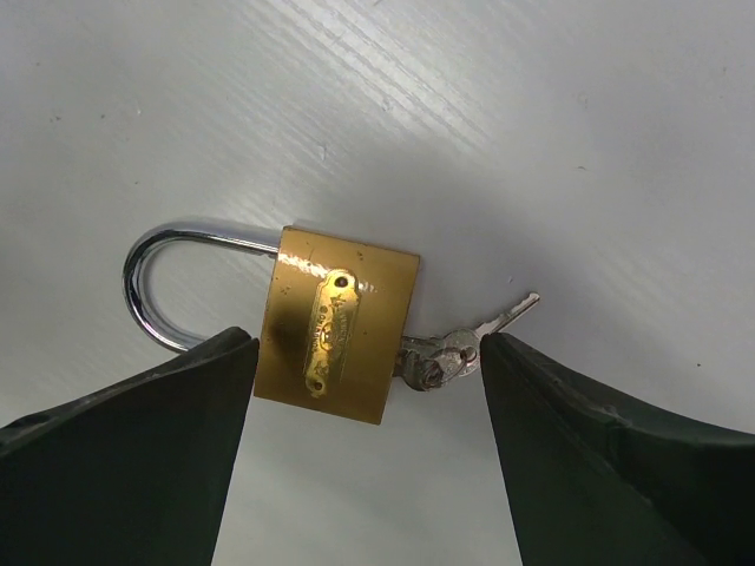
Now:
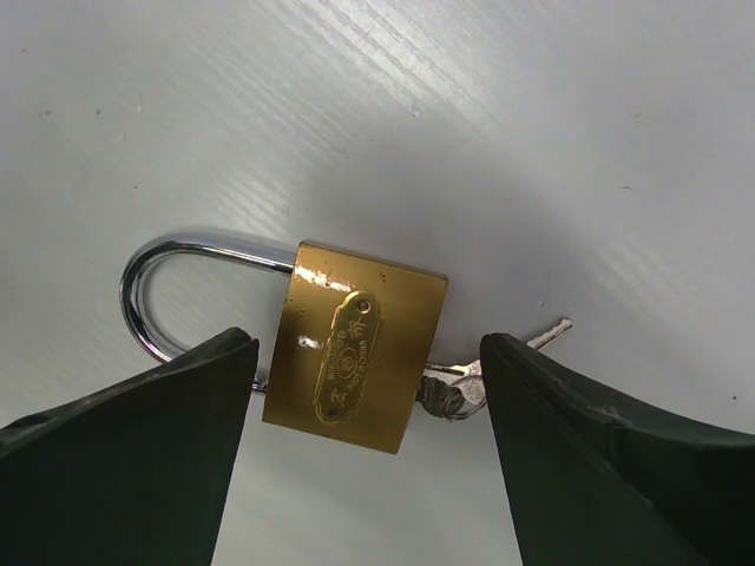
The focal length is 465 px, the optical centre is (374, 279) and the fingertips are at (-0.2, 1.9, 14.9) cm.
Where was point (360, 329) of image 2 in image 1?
[340, 304]
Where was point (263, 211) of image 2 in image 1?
[251, 200]
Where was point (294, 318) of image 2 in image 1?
[280, 296]
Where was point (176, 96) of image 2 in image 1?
[172, 100]
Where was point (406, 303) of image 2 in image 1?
[382, 279]
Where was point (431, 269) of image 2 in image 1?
[404, 247]
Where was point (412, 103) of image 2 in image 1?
[381, 98]
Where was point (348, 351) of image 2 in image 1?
[330, 325]
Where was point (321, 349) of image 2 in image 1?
[305, 324]
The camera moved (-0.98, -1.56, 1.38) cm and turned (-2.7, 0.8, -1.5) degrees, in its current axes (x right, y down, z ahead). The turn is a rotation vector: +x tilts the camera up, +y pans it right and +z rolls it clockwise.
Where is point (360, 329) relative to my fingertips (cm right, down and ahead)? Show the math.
Same point in image 1: (340, 304)
Lens distortion: small
Corrected for the turn = (340, 304) rotated by (2.7, -0.8, 1.5) degrees = (333, 281)
Shift in y = 281 - 329 = -48 px
Pixels from centre = 281 - 279 = 2 px
Depth = (focal length * move down - pixels from centre * move ahead) / shift = (465 * (-1.56) - 2 * 1.38) / (-48) = (-725.4 - 2.76) / (-48) = -728.16 / (-48) = 15.2 cm
Right of the camera = (x - centre x) * depth / focal length = (360 - 374) * 15.2 / 465 = -0.5 cm
Down from the camera = (y - centre y) * depth / focal length = (329 - 279) * 15.2 / 465 = 1.6 cm
From the fingertips = (right, down, depth) - fingertips = (-0.5, 1.6, 15.2) - (-0.2, 1.9, 14.9) = (-0.3, -0.3, 0.3) cm
Between the fingers? yes
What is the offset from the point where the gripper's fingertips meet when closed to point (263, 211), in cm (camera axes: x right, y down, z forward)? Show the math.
Same point in image 1: (251, 200)
Lens distortion: small
Corrected for the turn = (251, 200) rotated by (2.7, -0.8, 1.5) degrees = (245, 174)
Shift in y = 174 - 211 = -37 px
Pixels from centre = 174 - 279 = -105 px
Depth = (focal length * move down - pixels from centre * move ahead) / shift = (465 * (-1.56) - (-105) * 1.38) / (-37) = (-725.4 - (-144.9)) / (-37) = -580.5 / (-37) = 15.7 cm
Right of the camera = (x - centre x) * depth / focal length = (263 - 374) * 15.7 / 465 = -3.7 cm
Down from the camera = (y - centre y) * depth / focal length = (211 - 279) * 15.7 / 465 = -2.3 cm
From the fingertips = (right, down, depth) - fingertips = (-3.7, -2.3, 15.7) - (-0.2, 1.9, 14.9) = (-3.5, -4.2, 0.8) cm
Between the fingers? no
